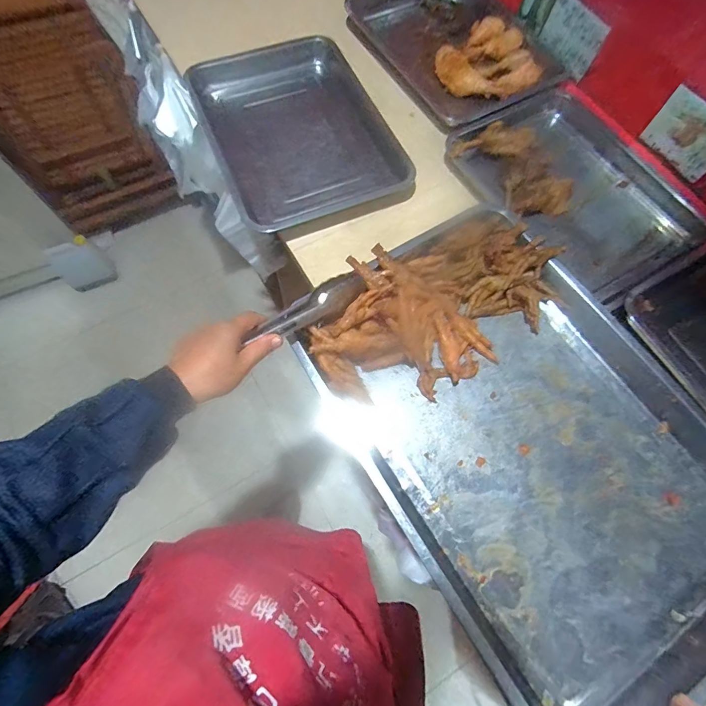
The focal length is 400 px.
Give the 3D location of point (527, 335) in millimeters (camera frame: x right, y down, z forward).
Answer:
(252, -26, 577)

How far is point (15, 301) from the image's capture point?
1.447 meters

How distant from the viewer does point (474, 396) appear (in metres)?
0.544

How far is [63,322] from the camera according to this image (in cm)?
147.9

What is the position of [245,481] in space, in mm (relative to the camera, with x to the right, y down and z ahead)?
(-367, 435, 1358)

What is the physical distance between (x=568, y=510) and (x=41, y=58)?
170.1 centimetres

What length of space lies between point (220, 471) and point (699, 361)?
1291 millimetres

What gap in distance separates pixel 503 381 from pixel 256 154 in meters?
0.555

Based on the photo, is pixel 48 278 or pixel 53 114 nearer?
pixel 53 114

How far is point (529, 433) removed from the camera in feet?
1.734

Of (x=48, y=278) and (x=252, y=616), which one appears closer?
(x=252, y=616)

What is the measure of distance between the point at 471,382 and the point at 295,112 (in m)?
0.585

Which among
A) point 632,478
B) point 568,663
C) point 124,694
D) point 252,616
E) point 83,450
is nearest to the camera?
point 124,694

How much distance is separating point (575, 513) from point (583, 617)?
0.358 ft

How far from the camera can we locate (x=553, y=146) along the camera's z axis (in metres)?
0.695

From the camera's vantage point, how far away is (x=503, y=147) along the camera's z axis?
661mm

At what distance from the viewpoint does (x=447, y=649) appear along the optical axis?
124.5cm

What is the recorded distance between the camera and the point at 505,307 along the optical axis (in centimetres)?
57.6

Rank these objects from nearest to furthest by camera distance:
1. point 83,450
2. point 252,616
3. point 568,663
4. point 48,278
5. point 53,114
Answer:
1. point 252,616
2. point 83,450
3. point 568,663
4. point 53,114
5. point 48,278

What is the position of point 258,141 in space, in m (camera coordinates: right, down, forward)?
(-0.170, -0.379, 0.707)

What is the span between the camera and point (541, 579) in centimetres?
47.1

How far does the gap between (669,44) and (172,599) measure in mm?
1234

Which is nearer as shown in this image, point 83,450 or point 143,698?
point 143,698
